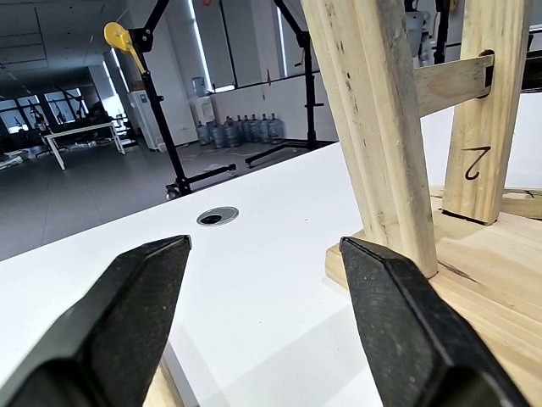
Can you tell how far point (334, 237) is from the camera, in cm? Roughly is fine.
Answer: 27 cm
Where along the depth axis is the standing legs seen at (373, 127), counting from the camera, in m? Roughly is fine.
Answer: 0.13 m
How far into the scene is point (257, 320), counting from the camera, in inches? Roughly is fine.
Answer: 8 in
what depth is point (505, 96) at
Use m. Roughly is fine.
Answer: 0.17 m
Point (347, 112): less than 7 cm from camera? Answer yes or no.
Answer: no
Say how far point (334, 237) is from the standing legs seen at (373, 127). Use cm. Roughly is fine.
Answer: 15 cm
